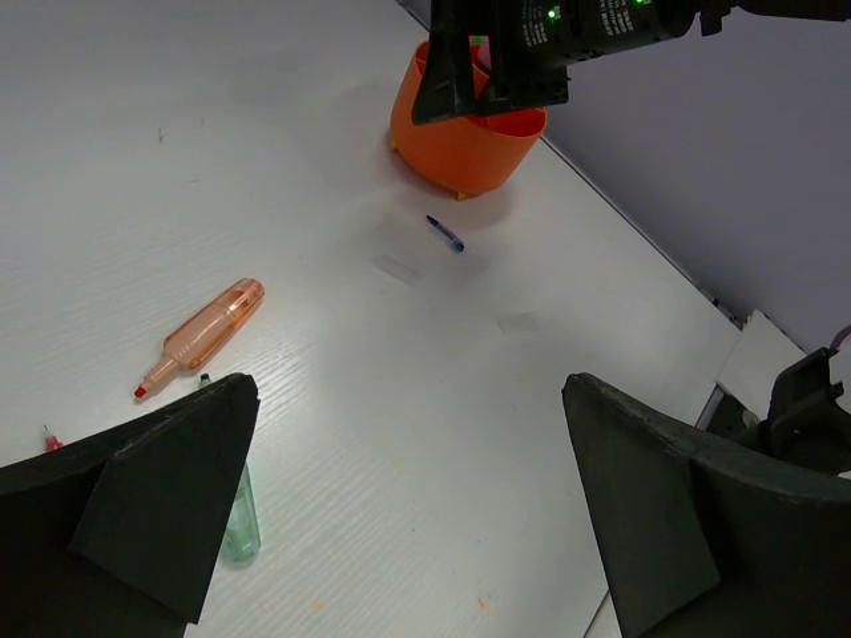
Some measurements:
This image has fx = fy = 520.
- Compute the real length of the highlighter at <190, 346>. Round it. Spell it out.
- Eleven centimetres
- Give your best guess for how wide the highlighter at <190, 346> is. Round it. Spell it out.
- Three centimetres
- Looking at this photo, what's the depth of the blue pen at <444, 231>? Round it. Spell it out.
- Fifty-two centimetres
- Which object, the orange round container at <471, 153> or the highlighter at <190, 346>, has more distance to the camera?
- The orange round container
